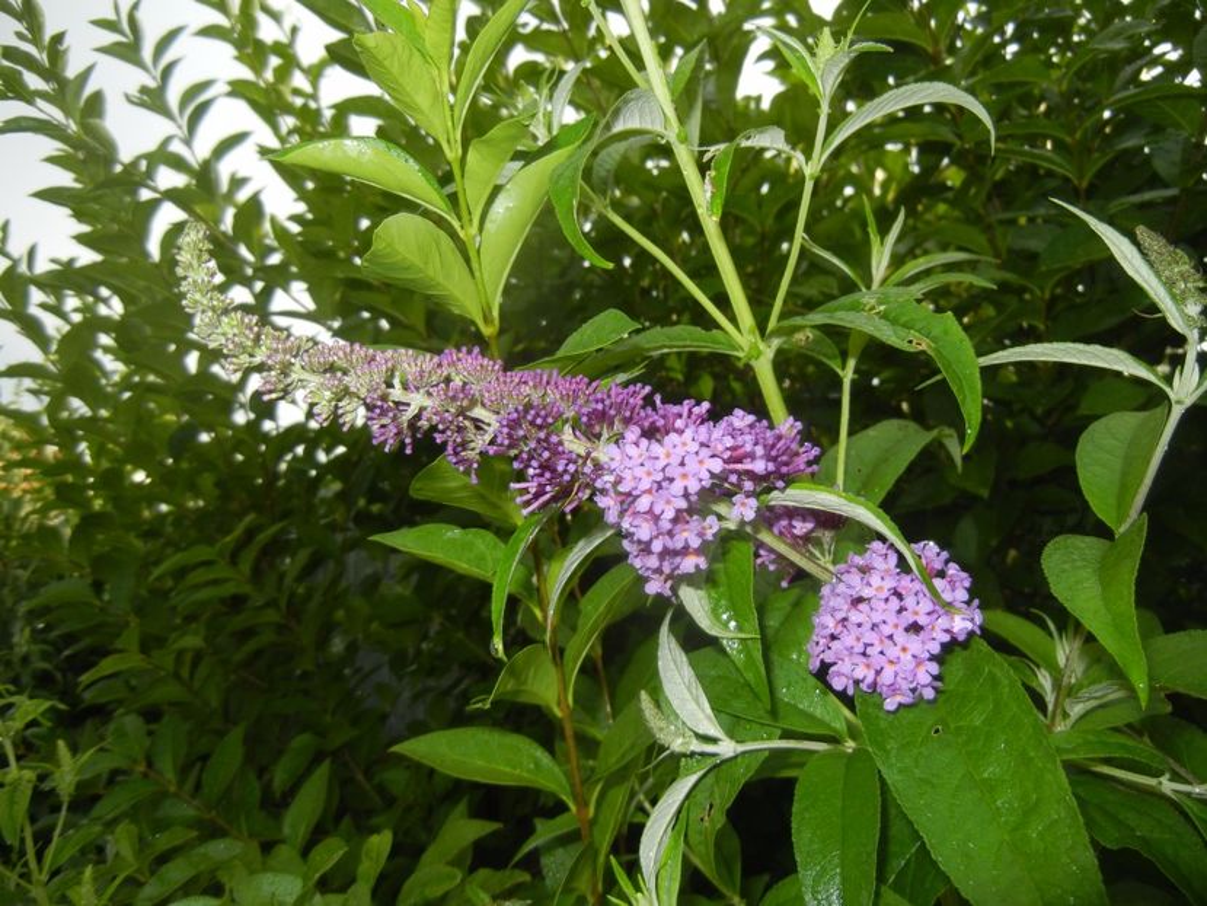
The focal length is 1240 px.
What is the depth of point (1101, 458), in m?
0.313
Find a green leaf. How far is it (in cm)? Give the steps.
Pixel: (520, 210)
Edge pixels: (487, 296), (584, 120)
Size in pixels = √((584 - 487)² + (296 - 120)²) = 201 px
Actual size ≈ 5.1 cm
Depth = focal length × actual size / size in pixels = 1240 × 5.1 / 201 = 31.5 cm
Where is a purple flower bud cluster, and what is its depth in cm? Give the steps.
Pixel: (532, 428)
Edge pixels: (187, 306), (811, 520)
Size in pixels = √((811 - 187)² + (520 - 306)²) = 660 px
Actual size ≈ 15.1 cm
Depth = focal length × actual size / size in pixels = 1240 × 15.1 / 660 = 28.4 cm
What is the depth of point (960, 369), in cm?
25.7
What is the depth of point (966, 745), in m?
0.271
